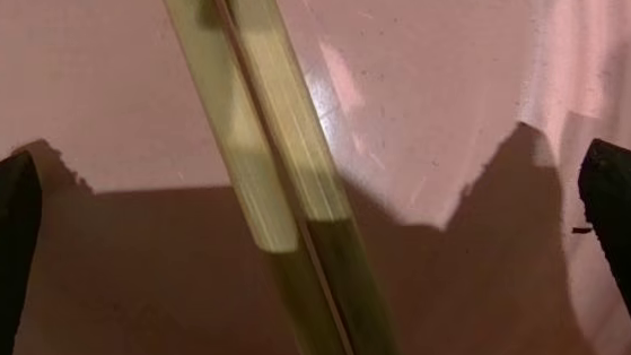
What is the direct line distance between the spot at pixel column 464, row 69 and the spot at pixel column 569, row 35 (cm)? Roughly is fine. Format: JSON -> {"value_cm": 2}
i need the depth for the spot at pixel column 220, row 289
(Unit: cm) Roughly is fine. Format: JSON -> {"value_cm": 12}
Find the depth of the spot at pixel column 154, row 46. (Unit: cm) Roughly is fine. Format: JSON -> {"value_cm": 13}
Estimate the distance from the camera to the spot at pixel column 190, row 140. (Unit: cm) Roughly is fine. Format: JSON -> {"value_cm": 13}
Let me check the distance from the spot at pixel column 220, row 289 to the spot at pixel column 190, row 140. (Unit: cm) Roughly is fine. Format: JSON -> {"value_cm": 3}
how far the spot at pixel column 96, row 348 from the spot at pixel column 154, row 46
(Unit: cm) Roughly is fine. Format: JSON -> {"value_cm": 5}
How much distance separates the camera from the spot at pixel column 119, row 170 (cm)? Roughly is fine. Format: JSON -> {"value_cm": 13}
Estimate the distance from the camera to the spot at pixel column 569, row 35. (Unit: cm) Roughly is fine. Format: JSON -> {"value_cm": 14}
